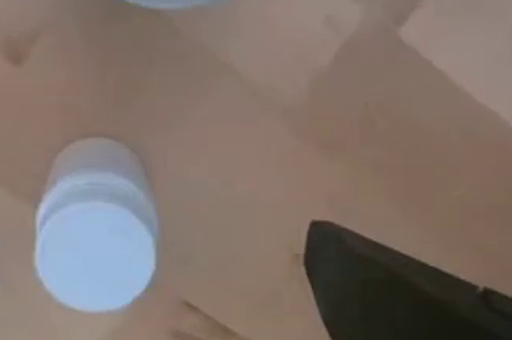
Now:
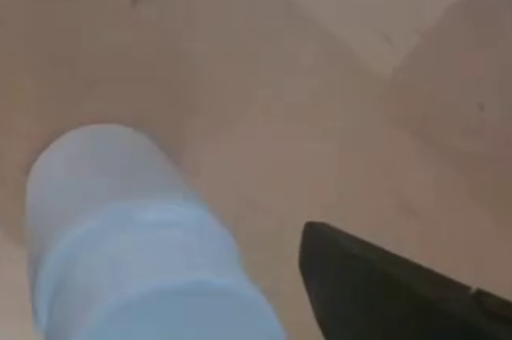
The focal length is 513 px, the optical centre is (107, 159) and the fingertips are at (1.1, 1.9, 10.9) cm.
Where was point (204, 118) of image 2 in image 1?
[166, 134]
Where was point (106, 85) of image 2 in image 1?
[100, 113]
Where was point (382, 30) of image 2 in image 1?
[284, 75]
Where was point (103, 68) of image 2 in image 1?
[97, 103]
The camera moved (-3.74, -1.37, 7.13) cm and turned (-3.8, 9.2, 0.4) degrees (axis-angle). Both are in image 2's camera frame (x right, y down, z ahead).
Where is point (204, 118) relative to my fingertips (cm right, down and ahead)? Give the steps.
Match in image 1: (166, 134)
Lens distortion: small
Without the rotation = (166, 134) rotated by (3.8, -9.2, -0.4) degrees = (83, 100)
Disparity in x = 83 - 204 = -121 px
Pixels from centre = 83 - 107 = -24 px
Depth = (focal length * move right - pixels from centre * move ahead) / disparity = (513 * (-3.74) - (-24) * 7.13) / (-121) = (-1918.62 - (-171.12)) / (-121) = -1747.5 / (-121) = 14.4 cm
Right of the camera = (x - centre x) * depth / focal length = (204 - 107) * 14.4 / 513 = 2.7 cm
Down from the camera = (y - centre y) * depth / focal length = (118 - 159) * 14.4 / 513 = -1.2 cm
Offset = (right, down, depth) - fingertips = (2.7, -1.2, 14.4) - (1.1, 1.9, 10.9) = (1.6, -3.1, 3.5) cm
Would the fingertips close on that exact spot? no
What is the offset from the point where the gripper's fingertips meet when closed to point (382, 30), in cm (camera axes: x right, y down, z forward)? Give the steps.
Match in image 1: (284, 75)
Lens distortion: small
Without the rotation = (284, 75) rotated by (3.8, -9.2, -0.4) degrees = (197, 43)
Disparity in x = 197 - 382 = -185 px
Pixels from centre = 197 - 107 = 90 px
Depth = (focal length * move right - pixels from centre * move ahead) / disparity = (513 * (-3.74) - 90 * 7.13) / (-185) = (-1918.62 - 641.7) / (-185) = -2560.32 / (-185) = 13.8 cm
Right of the camera = (x - centre x) * depth / focal length = (382 - 107) * 13.8 / 513 = 7.4 cm
Down from the camera = (y - centre y) * depth / focal length = (30 - 159) * 13.8 / 513 = -3.5 cm
Offset = (right, down, depth) - fingertips = (7.4, -3.5, 13.8) - (1.1, 1.9, 10.9) = (6.3, -5.4, 2.9) cm
Would the fingertips close on that exact spot? no
